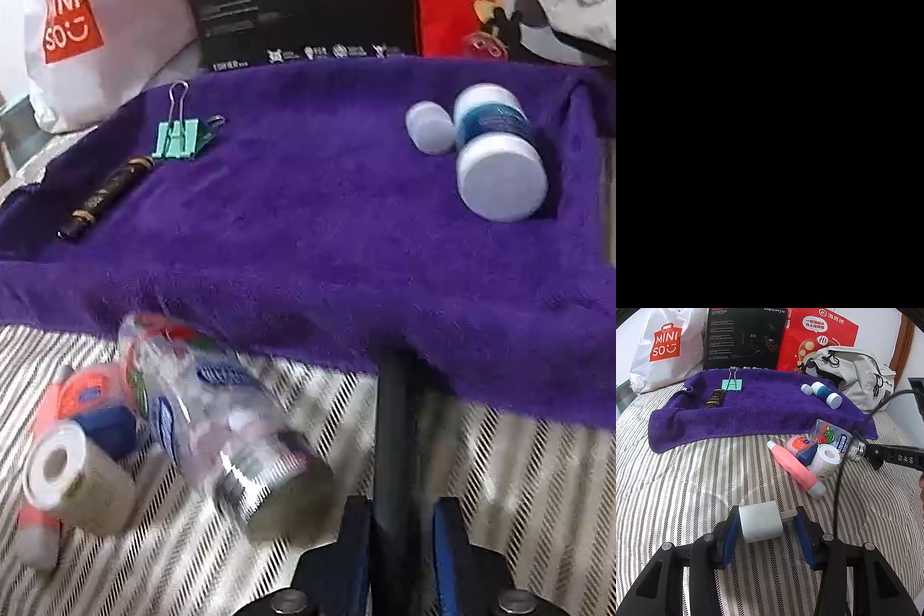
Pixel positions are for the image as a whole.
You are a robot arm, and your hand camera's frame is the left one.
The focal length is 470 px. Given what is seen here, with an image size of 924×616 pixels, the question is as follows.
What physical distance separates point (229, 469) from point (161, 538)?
0.158ft

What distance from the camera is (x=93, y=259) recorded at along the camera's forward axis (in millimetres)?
251

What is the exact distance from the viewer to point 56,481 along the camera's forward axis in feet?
0.410

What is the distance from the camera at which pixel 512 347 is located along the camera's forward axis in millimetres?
112

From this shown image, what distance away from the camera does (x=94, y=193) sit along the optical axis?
0.289 meters

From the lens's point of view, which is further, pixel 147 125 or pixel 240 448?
pixel 147 125

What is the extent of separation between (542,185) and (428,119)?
8.0 cm

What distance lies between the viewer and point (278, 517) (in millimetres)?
109

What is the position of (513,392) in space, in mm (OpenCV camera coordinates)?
(58, 23, 123)

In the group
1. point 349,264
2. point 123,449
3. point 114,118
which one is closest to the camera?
point 123,449

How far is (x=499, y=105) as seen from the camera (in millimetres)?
192

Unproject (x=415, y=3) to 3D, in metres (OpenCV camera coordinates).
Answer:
(0.066, -0.236, 0.301)

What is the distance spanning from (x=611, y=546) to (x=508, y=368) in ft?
0.193

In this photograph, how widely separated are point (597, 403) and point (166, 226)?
0.720 feet

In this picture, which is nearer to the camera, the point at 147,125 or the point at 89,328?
the point at 89,328

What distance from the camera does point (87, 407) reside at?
0.155 metres

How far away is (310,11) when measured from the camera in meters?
0.340
